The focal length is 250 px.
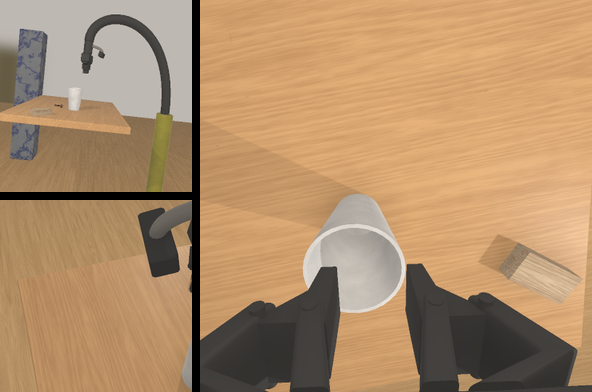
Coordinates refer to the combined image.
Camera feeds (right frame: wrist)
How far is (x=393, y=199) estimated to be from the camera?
29.7cm

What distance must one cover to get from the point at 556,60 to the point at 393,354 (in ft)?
1.360

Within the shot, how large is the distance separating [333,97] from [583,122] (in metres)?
0.276

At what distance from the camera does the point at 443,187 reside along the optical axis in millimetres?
300

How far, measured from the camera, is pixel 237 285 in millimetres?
305

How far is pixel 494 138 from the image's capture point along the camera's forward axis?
29.0 cm

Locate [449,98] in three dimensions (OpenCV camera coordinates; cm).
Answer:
(5.5, -10.3, 27.1)

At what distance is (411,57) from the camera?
255mm

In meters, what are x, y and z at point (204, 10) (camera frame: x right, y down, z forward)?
(-0.176, -0.170, 0.220)

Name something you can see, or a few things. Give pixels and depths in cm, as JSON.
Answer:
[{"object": "cup", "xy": [358, 255], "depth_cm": 26.6}, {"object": "block", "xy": [539, 274], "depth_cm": 32.3}]

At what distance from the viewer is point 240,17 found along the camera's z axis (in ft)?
0.739

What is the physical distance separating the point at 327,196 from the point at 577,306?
1.244ft

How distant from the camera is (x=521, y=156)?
30.1 centimetres

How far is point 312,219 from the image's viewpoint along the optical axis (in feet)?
0.958

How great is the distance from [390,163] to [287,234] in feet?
0.486
